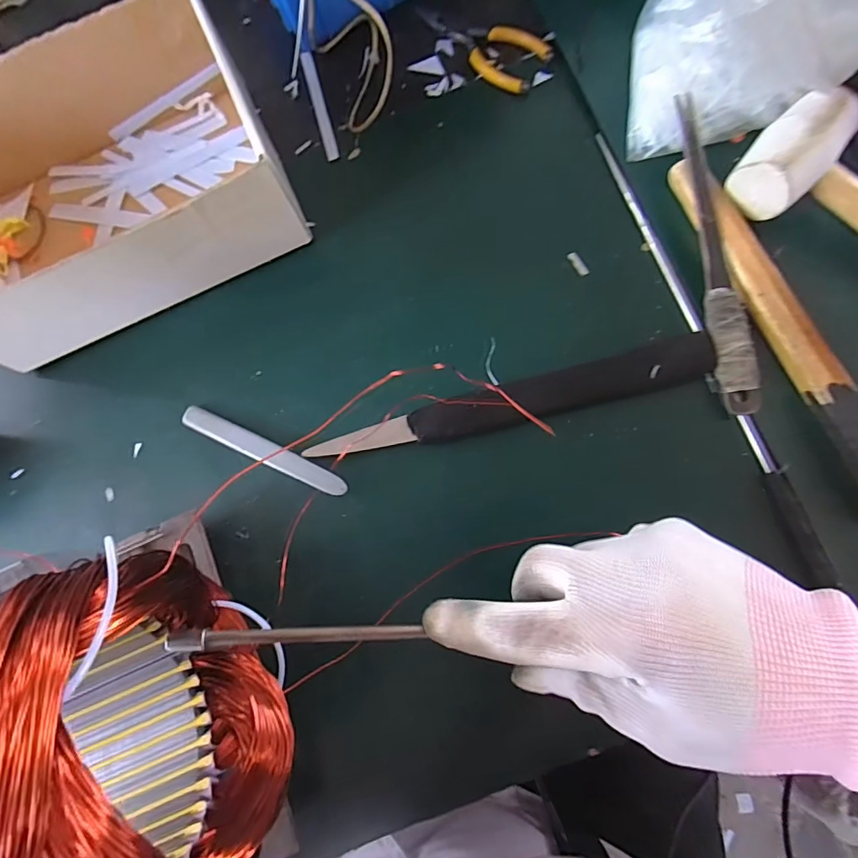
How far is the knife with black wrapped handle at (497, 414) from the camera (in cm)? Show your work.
Edges: (309, 456), (712, 343)
Actual size parallel to the image plane ≈ 27.3 cm
Size in the image = √((712 - 309)² + (456 - 343)²) = 419 px
Focal length ≈ 480 px
Distance = focal length × actual size / size in the image = 480 × 27.3 / 419 = 31.3 cm
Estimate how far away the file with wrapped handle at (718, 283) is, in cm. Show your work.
Edges: (686, 94), (745, 415)
Actual size parallel to the image plane ≈ 21.2 cm
Size in the image = √((745 - 686)² + (415 - 94)²) = 326 px
Distance = focal length × actual size / size in the image = 480 × 21.2 / 326 = 31.2 cm
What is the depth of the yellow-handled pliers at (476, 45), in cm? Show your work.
Edges: (416, 6), (546, 63)
Actual size parallel to the image plane ≈ 11.1 cm
Size in the image = √((546 - 416)² + (63 - 6)²) = 142 px
Distance = focal length × actual size / size in the image = 480 × 11.1 / 142 = 37.5 cm
